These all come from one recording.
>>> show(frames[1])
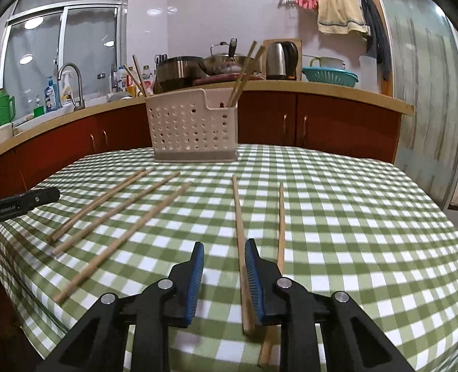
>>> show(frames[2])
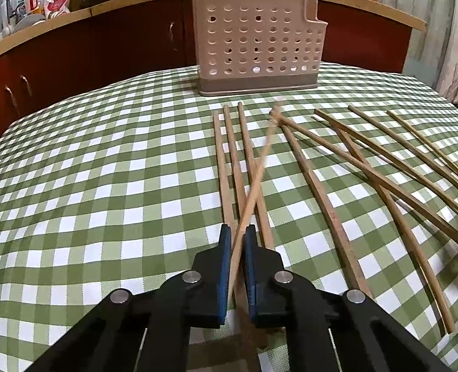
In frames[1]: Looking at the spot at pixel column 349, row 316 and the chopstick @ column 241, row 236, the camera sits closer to the spot at pixel column 349, row 316.
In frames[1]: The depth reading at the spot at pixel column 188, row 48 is 1.298 m.
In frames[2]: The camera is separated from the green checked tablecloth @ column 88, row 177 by 0.184 m.
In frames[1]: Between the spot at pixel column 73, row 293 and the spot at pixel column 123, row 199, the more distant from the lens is the spot at pixel column 123, row 199.
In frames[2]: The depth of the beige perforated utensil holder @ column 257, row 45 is 0.248 m.
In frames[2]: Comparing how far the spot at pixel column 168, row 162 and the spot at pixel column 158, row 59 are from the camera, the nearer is the spot at pixel column 168, row 162.
